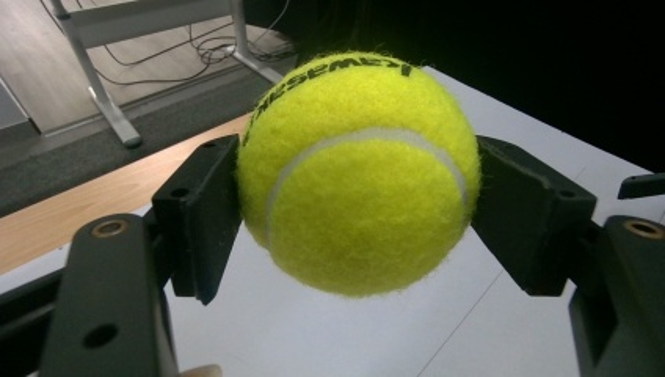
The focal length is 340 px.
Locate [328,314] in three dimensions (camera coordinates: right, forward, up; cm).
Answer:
(-0.3, 29.2, -10.8)

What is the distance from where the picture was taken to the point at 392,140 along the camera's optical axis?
0.205 feet

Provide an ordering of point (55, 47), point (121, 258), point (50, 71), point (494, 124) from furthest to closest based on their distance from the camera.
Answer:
point (55, 47)
point (50, 71)
point (494, 124)
point (121, 258)

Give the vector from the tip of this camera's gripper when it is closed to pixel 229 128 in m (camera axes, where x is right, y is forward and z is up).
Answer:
(-0.155, 0.391, 0.084)

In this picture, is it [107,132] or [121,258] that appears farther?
[107,132]

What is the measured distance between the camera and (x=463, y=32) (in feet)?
4.006

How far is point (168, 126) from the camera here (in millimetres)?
1566

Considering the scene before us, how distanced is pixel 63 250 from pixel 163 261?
32.3 centimetres

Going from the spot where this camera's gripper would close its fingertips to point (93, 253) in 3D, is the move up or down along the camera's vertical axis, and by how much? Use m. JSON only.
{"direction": "down", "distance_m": 0.017}

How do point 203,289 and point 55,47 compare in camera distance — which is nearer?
point 203,289

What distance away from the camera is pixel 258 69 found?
194.1 centimetres

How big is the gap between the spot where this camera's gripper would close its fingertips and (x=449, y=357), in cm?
23.5

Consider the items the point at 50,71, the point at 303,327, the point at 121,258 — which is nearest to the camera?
the point at 121,258

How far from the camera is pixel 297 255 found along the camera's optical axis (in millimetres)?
72

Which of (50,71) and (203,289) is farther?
(50,71)

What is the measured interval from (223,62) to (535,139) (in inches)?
76.27

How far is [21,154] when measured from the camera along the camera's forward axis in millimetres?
1385

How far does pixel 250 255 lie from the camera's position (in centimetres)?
32.7

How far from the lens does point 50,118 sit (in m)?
1.560

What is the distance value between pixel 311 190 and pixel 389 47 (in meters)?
1.667

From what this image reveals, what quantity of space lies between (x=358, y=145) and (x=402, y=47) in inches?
64.89

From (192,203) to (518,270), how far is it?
0.257 ft

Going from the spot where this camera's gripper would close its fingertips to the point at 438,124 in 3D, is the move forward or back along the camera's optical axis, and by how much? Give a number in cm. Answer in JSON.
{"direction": "back", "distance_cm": 4.0}

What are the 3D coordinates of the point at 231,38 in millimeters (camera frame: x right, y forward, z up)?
(-676, 2269, 1004)

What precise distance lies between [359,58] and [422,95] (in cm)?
1.6

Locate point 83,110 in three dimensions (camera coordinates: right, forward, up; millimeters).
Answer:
(-1187, 1613, 372)

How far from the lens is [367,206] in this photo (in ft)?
0.208
